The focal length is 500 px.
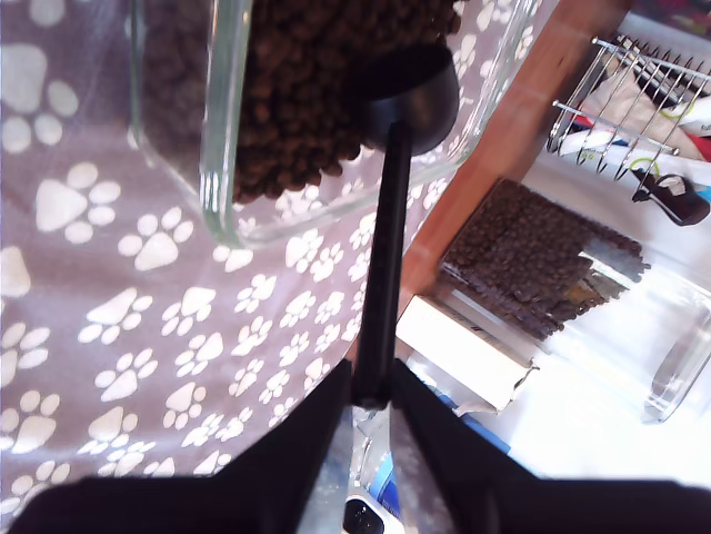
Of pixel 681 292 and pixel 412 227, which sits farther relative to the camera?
pixel 681 292

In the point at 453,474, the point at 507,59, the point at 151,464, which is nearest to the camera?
the point at 453,474

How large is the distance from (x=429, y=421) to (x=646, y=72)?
1.969ft

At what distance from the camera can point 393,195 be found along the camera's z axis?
0.163 meters

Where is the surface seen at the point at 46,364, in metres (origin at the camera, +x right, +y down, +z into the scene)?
(-0.134, 0.040, 0.214)

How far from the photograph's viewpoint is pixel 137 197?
0.204 m

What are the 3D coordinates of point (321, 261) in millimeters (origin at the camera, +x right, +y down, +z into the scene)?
(-29, -5, 355)

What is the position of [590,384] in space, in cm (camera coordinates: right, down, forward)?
(26.4, 13.4, 58.8)

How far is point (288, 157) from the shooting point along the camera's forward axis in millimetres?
198

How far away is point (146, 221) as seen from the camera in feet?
0.703

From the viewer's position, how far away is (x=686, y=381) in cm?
47.0

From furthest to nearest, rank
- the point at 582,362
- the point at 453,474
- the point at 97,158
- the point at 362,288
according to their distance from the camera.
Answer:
the point at 582,362
the point at 362,288
the point at 97,158
the point at 453,474

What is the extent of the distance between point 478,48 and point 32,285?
318 mm

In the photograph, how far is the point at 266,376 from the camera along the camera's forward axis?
0.384 m

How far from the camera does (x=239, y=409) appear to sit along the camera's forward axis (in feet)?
1.241

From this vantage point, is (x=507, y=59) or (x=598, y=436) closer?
(x=507, y=59)

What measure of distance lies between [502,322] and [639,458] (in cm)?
22.4

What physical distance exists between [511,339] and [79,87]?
0.505m

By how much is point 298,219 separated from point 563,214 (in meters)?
0.433

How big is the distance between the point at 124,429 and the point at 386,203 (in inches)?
8.40

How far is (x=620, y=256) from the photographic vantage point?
52.9 cm

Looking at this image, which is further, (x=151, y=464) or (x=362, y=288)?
(x=362, y=288)

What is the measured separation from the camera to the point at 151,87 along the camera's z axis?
0.164 m
